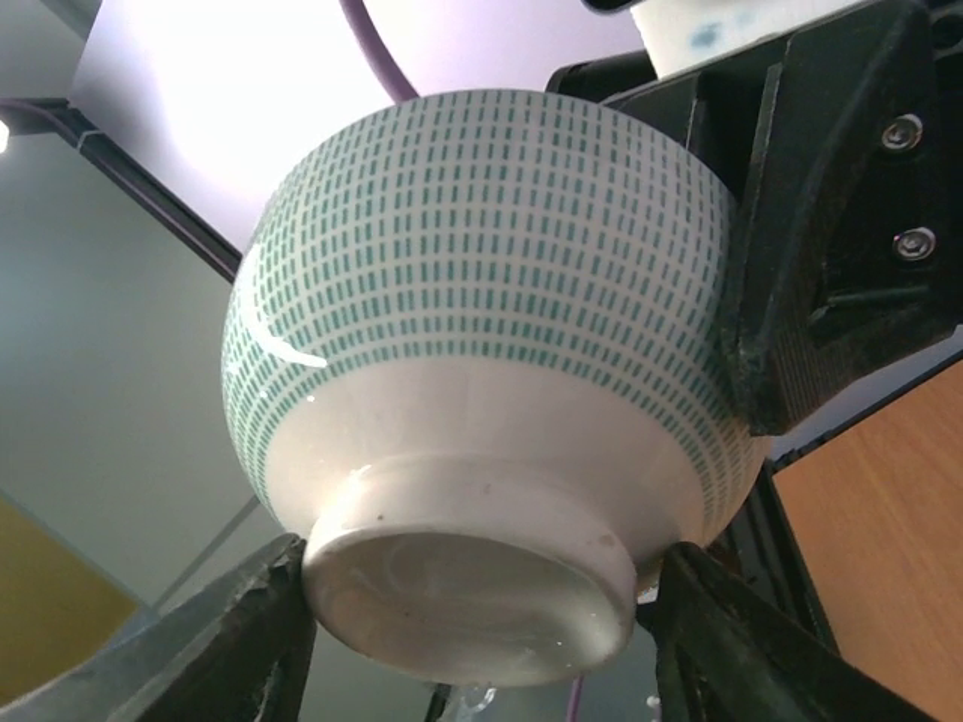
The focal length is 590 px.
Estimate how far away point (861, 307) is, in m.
0.102
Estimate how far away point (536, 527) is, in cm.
7.2
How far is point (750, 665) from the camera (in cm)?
6.2
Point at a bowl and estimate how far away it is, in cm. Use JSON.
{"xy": [476, 394], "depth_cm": 7.6}
